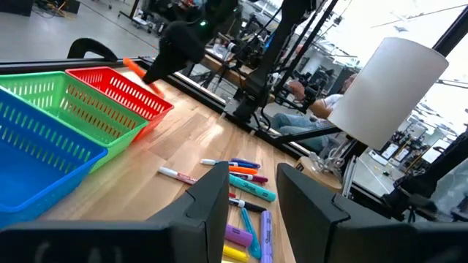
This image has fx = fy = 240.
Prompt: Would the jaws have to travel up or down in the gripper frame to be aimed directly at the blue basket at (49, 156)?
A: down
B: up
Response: A

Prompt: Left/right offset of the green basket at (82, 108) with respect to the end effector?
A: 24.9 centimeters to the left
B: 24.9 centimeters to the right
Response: A

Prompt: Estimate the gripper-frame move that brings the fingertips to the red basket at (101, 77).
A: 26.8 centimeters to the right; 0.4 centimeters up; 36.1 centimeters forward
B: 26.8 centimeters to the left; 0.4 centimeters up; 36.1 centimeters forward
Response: B

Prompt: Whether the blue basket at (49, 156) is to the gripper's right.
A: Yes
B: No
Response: B

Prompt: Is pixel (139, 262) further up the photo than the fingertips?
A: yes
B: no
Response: B

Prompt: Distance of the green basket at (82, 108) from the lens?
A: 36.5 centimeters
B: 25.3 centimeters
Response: A

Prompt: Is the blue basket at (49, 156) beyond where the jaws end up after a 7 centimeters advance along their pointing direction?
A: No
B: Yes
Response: B

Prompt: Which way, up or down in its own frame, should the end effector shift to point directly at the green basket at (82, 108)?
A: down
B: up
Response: A

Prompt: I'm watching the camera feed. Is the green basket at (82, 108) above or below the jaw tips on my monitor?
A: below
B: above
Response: B

